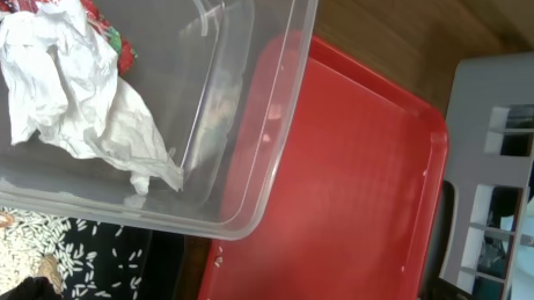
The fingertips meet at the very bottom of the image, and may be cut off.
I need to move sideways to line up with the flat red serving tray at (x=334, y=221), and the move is 9.6 cm to the right.
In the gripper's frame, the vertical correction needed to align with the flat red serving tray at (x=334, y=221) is 15.0 cm down.
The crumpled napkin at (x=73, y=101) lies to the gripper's left.
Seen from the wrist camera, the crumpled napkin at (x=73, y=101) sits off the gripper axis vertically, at 1.0 cm up.
